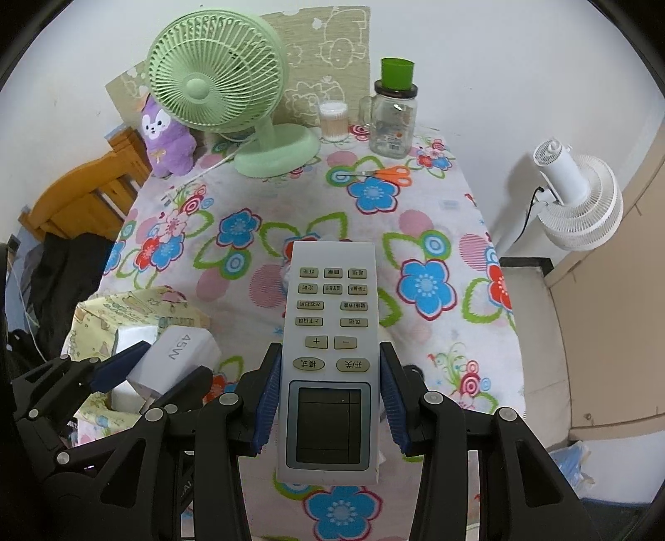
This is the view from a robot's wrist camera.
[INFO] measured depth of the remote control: 10.2 centimetres
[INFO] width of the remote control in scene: 4.3 centimetres
